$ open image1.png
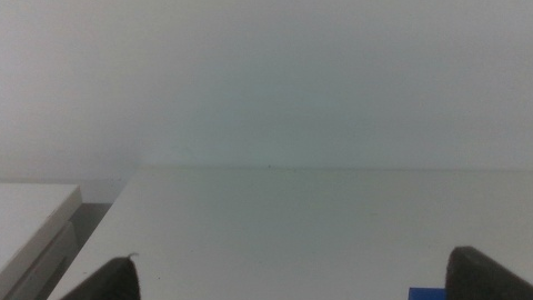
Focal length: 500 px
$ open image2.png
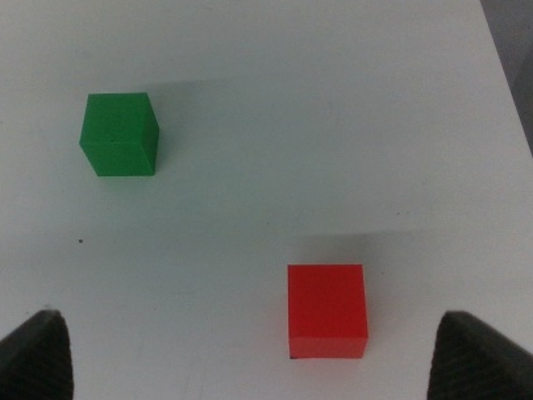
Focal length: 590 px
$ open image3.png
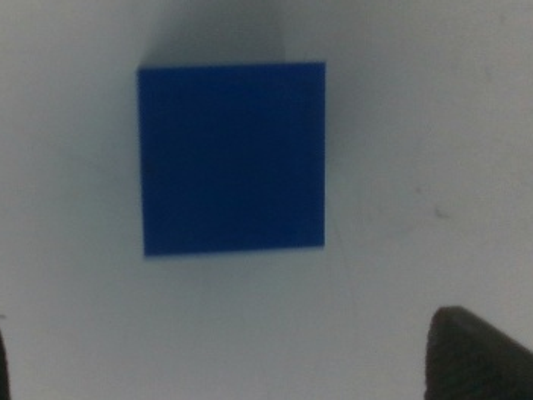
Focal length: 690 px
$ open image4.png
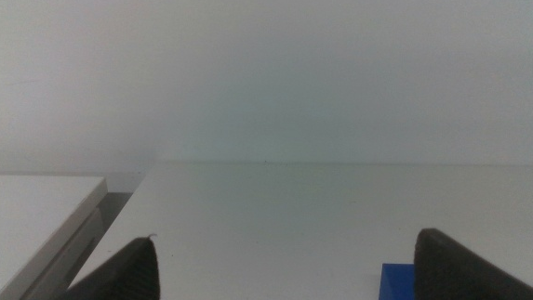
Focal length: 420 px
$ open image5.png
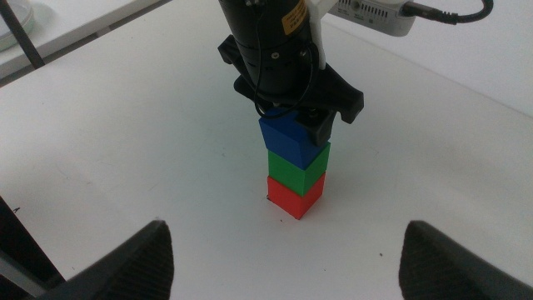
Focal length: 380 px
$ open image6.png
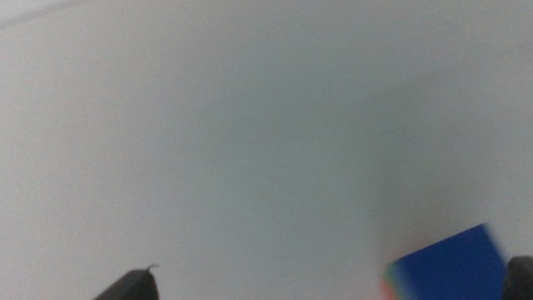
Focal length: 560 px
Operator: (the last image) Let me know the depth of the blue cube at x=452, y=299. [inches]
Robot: around 10.4in
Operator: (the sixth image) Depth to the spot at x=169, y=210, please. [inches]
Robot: around 17.9in
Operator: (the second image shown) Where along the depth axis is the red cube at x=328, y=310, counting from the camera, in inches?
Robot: around 14.9in
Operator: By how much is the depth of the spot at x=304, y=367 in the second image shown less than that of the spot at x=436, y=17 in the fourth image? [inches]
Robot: 5.8in
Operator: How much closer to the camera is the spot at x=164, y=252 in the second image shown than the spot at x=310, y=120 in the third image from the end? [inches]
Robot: 6.6in
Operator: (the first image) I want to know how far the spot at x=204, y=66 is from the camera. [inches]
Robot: around 23.8in
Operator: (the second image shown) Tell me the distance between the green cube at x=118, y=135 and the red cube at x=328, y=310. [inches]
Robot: around 8.1in
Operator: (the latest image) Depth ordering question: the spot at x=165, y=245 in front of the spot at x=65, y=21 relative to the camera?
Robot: yep
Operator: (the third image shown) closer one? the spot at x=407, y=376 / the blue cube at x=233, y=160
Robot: the blue cube at x=233, y=160
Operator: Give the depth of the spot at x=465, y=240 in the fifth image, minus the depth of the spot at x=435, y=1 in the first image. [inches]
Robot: -4.7in
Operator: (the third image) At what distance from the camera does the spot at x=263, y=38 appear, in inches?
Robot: around 9.0in
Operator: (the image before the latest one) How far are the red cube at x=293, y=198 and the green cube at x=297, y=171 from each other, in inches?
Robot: around 2.1in
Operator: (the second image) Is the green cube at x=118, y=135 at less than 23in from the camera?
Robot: yep
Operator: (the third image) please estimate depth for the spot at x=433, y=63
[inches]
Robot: around 9.4in
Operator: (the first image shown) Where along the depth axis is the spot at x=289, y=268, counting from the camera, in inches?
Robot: around 17.8in
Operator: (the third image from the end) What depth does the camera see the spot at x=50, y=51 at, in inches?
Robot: around 23.5in
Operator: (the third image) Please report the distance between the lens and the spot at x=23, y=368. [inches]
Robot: around 9.2in
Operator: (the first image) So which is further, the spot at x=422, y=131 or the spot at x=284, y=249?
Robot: the spot at x=422, y=131
